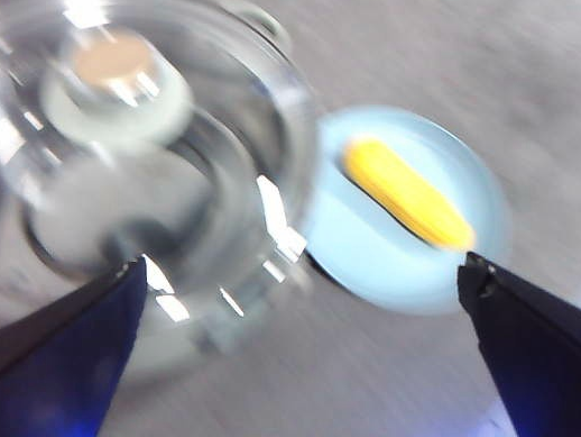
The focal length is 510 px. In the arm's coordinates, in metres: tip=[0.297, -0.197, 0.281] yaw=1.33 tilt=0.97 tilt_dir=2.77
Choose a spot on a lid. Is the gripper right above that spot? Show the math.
Lid: at (108, 123)
Going straight down, the gripper lands at: (234, 424)
Gap right in the picture ≈ -0.087 m
Gap up in the picture ≈ 0.118 m
Picture right, in the arm's axes = (cos(yaw), sin(yaw)) = (cos(1.33), sin(1.33)) = (0.238, 0.971)
Picture up, in the arm's axes = (-sin(yaw), cos(yaw)) = (-0.971, 0.238)
Move = gap right × picture right + gap up × picture up = -0.087 × (0.238, 0.971) + 0.118 × (-0.971, 0.238) = (-0.135, -0.056) m
New position = tip + move = (0.297, -0.197) + (-0.135, -0.056) = (0.162, -0.253) m
Length of the move = √((-0.135)² + (-0.056)²) = 0.146 m
Lined up (within 0.02 m)? 0.146 ≥ 0.02, so no
